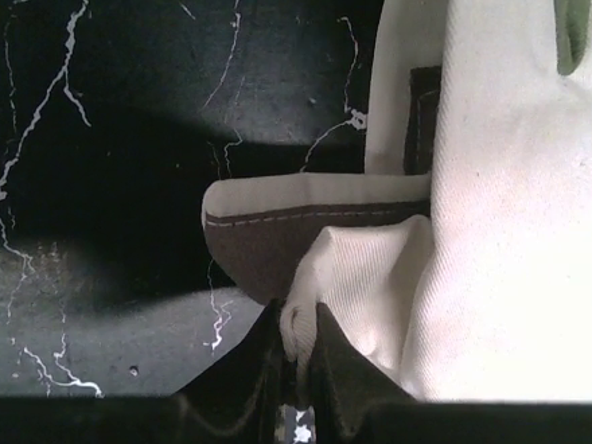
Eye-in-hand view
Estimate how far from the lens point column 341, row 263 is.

about 14.7 cm

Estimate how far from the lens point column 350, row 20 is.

about 14.0 cm

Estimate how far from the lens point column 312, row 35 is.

about 13.8 cm

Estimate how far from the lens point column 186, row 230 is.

about 14.7 cm

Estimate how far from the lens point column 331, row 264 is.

about 14.6 cm

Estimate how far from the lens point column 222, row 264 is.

about 15.0 cm

